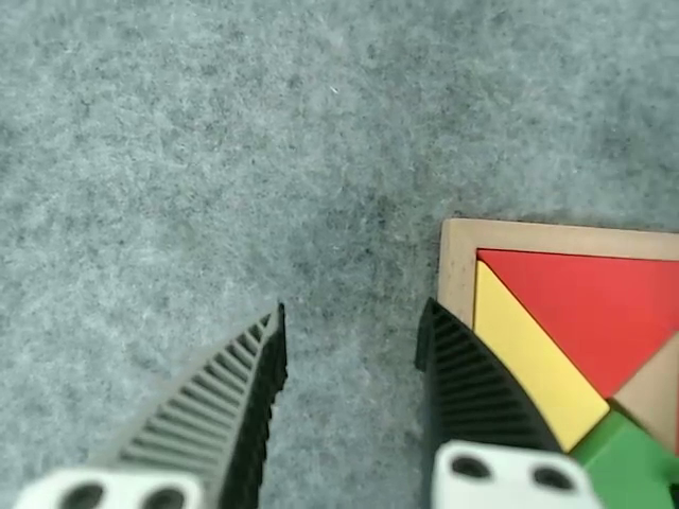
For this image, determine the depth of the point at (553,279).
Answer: 6.2 in.
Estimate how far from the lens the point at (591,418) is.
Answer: 6.1 in.
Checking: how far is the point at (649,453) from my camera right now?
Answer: 6.1 in.
